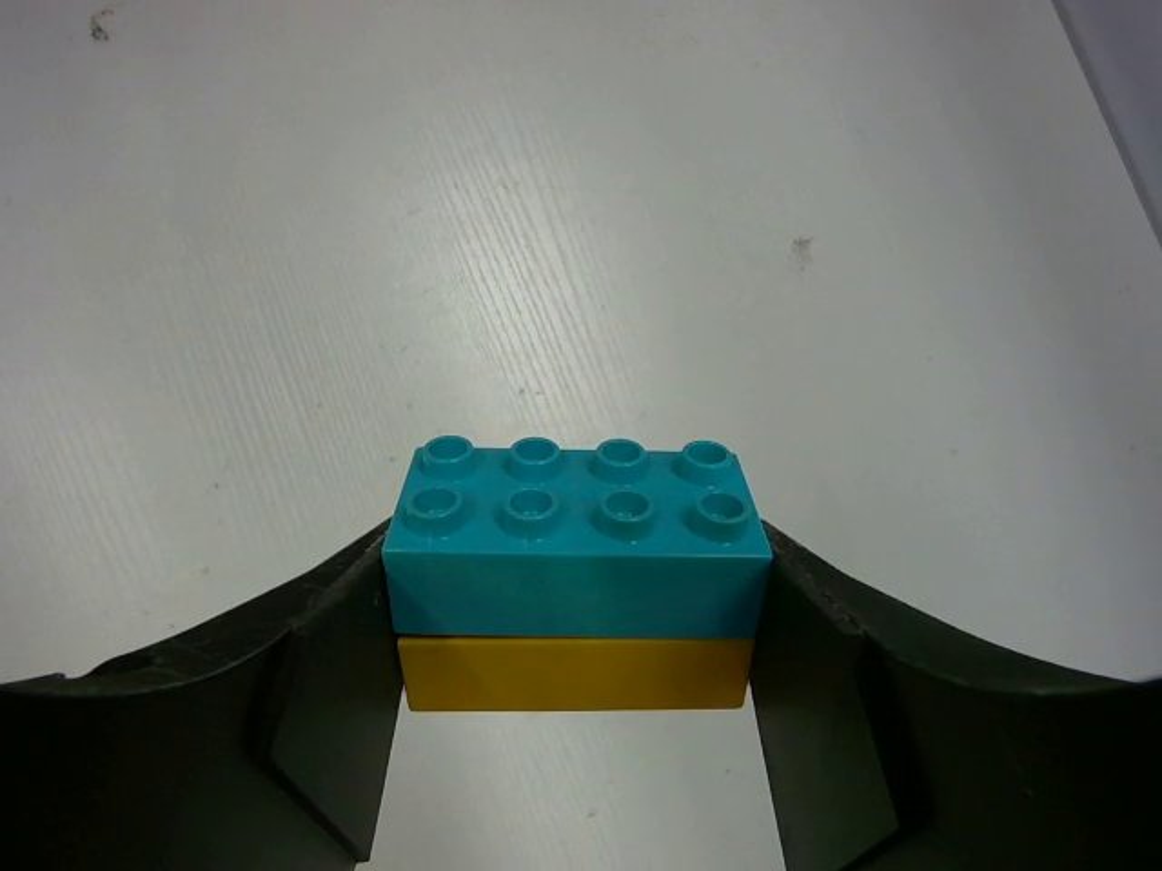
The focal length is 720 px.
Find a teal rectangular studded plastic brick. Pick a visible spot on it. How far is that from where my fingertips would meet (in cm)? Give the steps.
Where the fingertips would meet: pixel (574, 533), depth: about 14.9 cm
Teal rectangular studded plastic brick: pixel (620, 539), depth: about 11.7 cm
Ahead = object depth - fingertip depth = 11.7 - 14.9 = -3.2 cm
Right of the fingertips: about 0.7 cm
Down from the fingertips: about -0.3 cm
Total distance = sqrt(ahead^2 + right^2 + down^2) = sqrt((-3.2)^2 + 0.7^2 + (-0.3)^2) = 3.3 cm
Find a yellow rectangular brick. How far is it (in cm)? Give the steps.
Position in the image: (449, 672)
Opposite edges: (403, 674), (747, 674)
Size in pixels = 747 - 403 = 344 px
Physical size: about 6.2 cm
Distance from the camera = focal length * physical size / size in pixels = 720 * 6.2 / 344 = 13.0 cm
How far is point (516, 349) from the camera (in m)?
0.34
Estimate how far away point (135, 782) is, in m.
0.06
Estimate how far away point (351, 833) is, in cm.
10.5
